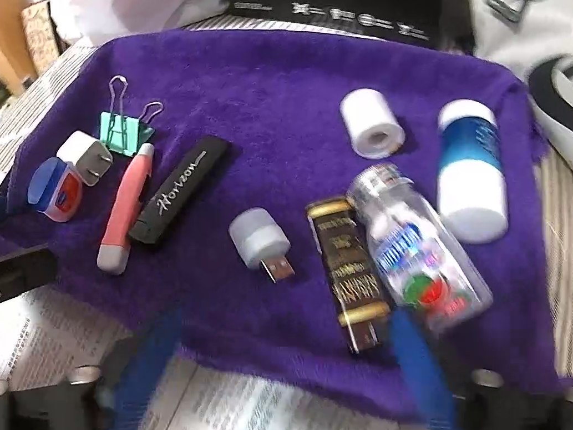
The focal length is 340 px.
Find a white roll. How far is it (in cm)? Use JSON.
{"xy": [371, 124], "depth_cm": 17.3}
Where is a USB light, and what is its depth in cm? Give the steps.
Position in the image: (259, 243)
Edges: (243, 212), (282, 279)
Span in the image = sqrt((282 - 243)^2 + (279 - 212)^2) = 78 px
Physical span ≈ 3.5 cm
Distance from the camera = focal length * physical span / span in the image = 340 * 3.5 / 78 = 15.3 cm
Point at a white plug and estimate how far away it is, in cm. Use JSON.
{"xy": [85, 156], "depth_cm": 19.0}
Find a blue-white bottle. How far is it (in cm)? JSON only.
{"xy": [470, 172], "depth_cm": 14.3}
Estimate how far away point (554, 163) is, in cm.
18.7
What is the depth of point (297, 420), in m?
0.133
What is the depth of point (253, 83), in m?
0.236
